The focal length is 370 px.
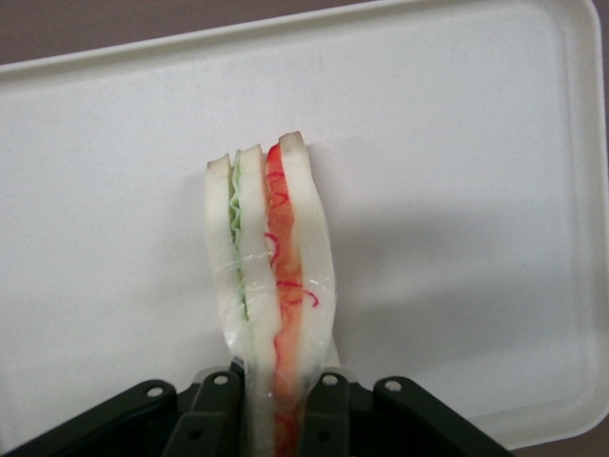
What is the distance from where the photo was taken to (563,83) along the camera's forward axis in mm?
205

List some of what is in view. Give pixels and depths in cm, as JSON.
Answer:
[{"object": "sandwich", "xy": [270, 277], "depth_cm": 13.4}, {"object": "tray", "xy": [476, 189], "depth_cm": 21.1}]

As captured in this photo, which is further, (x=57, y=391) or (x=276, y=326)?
(x=57, y=391)

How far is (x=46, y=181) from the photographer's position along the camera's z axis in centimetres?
19.8

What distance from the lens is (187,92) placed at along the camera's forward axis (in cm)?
19.6

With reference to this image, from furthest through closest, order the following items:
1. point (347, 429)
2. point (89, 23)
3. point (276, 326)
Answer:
point (89, 23) > point (276, 326) > point (347, 429)

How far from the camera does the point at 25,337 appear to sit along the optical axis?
20.8 centimetres

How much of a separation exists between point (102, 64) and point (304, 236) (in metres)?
0.149

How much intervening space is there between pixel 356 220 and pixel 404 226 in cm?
2.8

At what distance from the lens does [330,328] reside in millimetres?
130

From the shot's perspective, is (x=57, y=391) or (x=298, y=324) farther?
(x=57, y=391)

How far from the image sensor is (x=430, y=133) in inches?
8.09

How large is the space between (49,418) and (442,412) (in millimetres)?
228

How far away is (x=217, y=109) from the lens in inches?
7.80

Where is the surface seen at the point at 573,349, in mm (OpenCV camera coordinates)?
(165, 72, 228)

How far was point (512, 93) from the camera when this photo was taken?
20.5cm

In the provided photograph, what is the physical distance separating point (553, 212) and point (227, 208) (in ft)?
0.619

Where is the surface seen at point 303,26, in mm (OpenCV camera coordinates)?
(-2, -110, 194)
